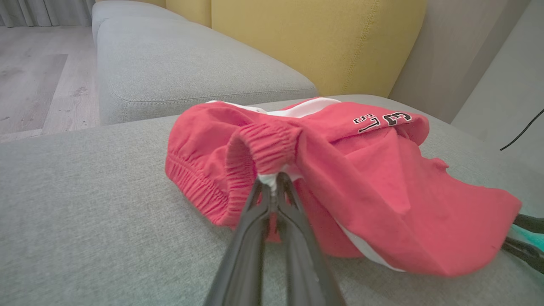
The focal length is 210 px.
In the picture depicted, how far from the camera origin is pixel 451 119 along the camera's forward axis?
0.838 m

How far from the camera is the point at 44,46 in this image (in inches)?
60.83

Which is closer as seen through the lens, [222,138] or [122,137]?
[222,138]

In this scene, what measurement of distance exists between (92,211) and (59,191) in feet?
0.128

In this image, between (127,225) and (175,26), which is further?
(175,26)

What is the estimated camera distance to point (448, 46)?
0.633 meters

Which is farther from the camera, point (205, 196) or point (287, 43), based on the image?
point (287, 43)

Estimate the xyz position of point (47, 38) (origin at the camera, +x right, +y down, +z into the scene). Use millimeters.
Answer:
(-2047, -1142, 1751)

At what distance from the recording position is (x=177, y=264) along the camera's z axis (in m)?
0.120

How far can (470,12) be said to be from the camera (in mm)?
569

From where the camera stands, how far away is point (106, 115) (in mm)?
409

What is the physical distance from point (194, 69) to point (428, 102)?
77.1cm

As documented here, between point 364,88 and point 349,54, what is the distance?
0.130 meters

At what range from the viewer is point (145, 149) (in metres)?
0.203

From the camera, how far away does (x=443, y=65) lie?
0.656 metres

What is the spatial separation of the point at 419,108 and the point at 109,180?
906 millimetres

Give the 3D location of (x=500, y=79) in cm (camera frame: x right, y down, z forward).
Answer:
(84.4, -30.8, 71.3)
